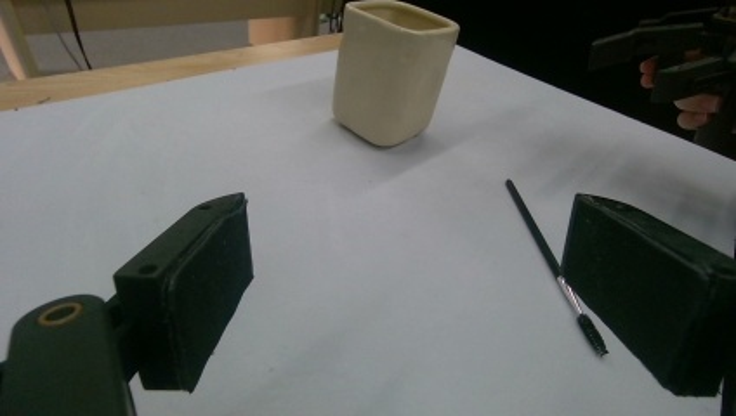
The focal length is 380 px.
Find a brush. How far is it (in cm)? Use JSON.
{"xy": [591, 333], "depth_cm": 22.9}
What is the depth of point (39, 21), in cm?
118.3
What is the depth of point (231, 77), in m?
0.42
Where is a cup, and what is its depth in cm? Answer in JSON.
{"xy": [400, 39], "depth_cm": 28.8}
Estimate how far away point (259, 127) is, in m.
0.35
